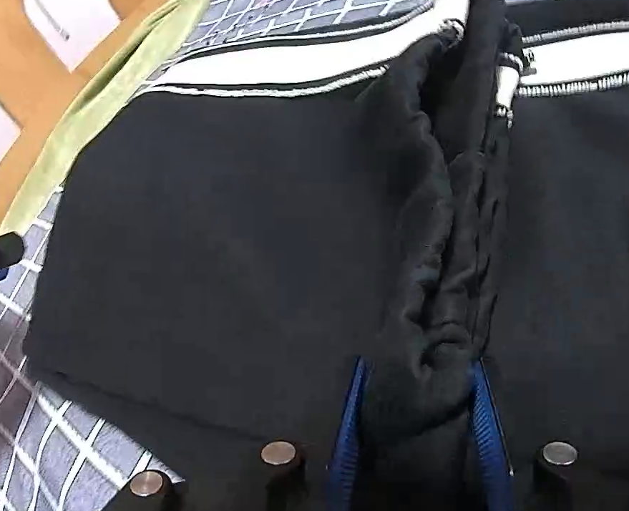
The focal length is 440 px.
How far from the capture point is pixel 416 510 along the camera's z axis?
0.326 ft

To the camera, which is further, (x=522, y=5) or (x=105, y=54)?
(x=105, y=54)

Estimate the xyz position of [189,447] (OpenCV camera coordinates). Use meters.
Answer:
(-0.049, 0.069, 0.147)

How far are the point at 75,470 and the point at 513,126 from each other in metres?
0.257

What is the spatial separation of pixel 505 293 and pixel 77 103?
612 mm

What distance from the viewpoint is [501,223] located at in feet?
0.452

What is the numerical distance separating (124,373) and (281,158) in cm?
11.9

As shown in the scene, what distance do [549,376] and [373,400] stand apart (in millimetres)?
49

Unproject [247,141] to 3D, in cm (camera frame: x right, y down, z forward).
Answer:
(-3.5, -5.7, 21.8)

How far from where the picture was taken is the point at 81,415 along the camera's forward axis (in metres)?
0.196

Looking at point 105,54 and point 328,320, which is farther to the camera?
point 105,54

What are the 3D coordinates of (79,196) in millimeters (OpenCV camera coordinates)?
(-144, -34, 238)

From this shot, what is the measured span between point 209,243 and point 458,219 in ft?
0.340

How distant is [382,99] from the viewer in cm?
16.9

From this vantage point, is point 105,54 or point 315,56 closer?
point 315,56

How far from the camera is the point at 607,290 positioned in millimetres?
110

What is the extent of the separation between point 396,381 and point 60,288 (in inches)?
7.51

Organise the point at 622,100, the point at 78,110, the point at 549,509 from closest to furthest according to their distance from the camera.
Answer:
1. the point at 549,509
2. the point at 622,100
3. the point at 78,110

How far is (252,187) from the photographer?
0.647 ft

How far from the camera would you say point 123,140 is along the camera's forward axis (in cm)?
25.5

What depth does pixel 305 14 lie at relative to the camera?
35.3 cm

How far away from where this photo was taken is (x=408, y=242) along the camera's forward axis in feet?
0.443

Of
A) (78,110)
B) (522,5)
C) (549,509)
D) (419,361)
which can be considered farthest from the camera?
(78,110)
